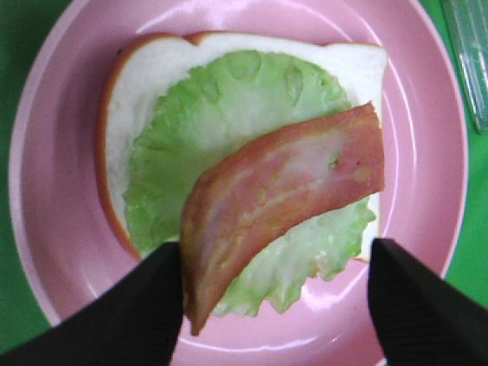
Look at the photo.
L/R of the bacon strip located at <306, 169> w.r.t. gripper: Right
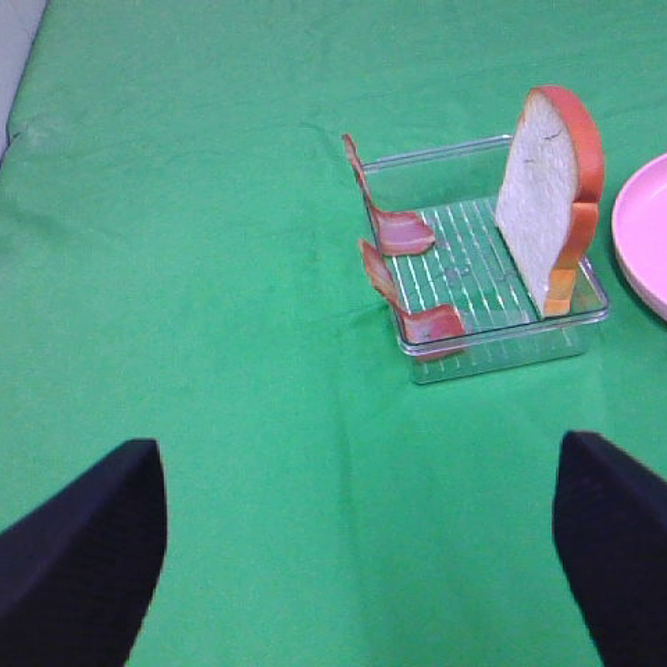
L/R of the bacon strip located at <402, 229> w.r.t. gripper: Right
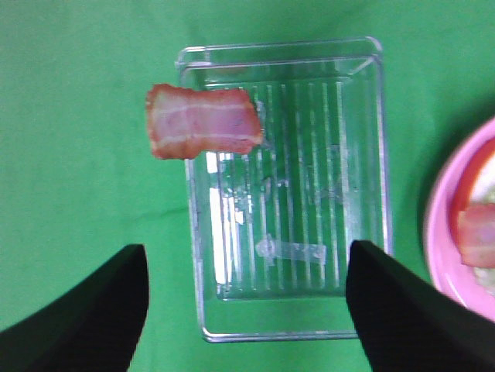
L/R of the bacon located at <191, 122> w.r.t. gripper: Left
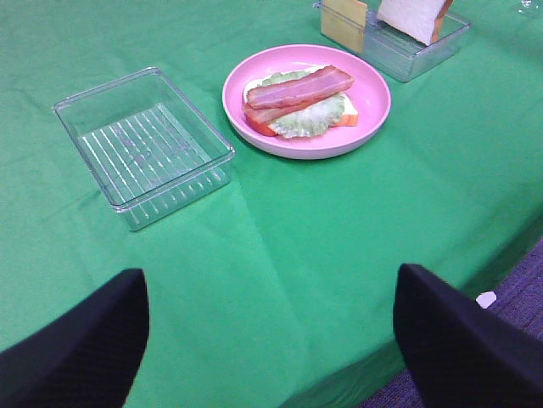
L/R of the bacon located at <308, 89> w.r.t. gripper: Right
